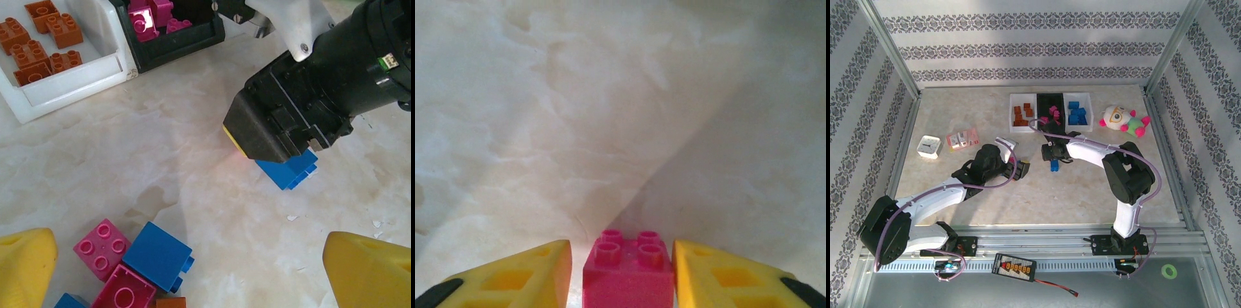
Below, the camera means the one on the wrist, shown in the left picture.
Taken left-right from the claw, the blue brick at (290, 170) is located 8.7 cm to the right.
In the eye-in-hand camera, the up/down gap between the gripper's aim and the loose legos at (134, 267) is 8.0 cm down.
Measured at the fingertips, my distance to the black container at (179, 38) is 25.5 cm.
For the fingertips to be even with the loose legos at (134, 267), the arm must advance 5.6 cm.
The forward offset of the blue brick at (290, 170) from the gripper's fingertips along the approach axis is 13.2 cm.
I need to move sideways to line up with the loose legos at (134, 267), and the move is 3.7 cm to the left.
